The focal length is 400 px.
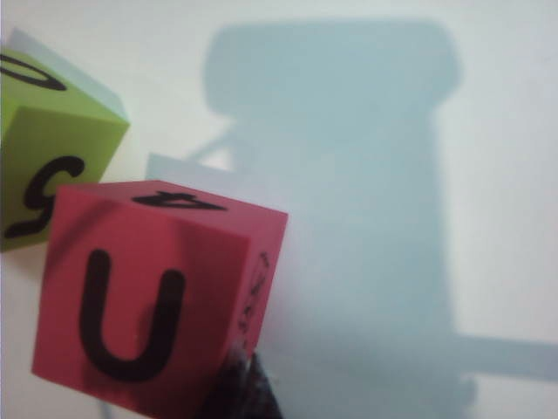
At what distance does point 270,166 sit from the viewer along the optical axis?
0.14 m

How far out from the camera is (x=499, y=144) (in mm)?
124

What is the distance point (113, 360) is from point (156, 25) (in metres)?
0.11

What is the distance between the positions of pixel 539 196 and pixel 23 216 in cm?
16.1

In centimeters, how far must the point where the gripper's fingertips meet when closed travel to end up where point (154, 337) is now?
2.3

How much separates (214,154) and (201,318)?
6.7cm

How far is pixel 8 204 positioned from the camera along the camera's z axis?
117 mm

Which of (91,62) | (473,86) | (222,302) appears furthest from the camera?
(91,62)

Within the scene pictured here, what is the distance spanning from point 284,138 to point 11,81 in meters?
0.08

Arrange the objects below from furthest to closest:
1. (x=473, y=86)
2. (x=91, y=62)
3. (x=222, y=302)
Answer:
(x=91, y=62) > (x=473, y=86) > (x=222, y=302)

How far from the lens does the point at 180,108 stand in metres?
0.14

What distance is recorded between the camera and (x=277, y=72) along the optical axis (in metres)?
0.14

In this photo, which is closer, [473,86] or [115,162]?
[473,86]

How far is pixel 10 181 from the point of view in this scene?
0.11 meters

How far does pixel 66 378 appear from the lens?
0.10m

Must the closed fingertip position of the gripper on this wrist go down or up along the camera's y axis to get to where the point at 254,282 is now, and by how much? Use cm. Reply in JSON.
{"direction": "up", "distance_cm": 1.7}

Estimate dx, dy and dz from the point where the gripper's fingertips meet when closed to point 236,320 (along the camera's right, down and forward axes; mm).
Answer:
(-3, -10, 2)

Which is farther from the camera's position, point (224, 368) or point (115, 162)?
point (115, 162)

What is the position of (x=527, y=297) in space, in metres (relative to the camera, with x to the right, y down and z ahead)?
(0.077, 0.028, 0.126)

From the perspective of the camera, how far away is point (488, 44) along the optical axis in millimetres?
123

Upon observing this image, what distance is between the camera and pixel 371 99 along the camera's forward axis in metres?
0.13

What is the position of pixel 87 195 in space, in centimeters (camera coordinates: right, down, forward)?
(-4.7, -0.3, 9.6)

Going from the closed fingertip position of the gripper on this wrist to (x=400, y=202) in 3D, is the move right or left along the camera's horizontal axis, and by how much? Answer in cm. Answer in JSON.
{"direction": "right", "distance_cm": 4.8}

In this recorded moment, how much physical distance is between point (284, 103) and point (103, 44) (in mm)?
72

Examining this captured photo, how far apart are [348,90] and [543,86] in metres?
0.06

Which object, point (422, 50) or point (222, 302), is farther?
point (422, 50)

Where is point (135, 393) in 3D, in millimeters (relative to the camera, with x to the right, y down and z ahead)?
(-36, 45, 98)
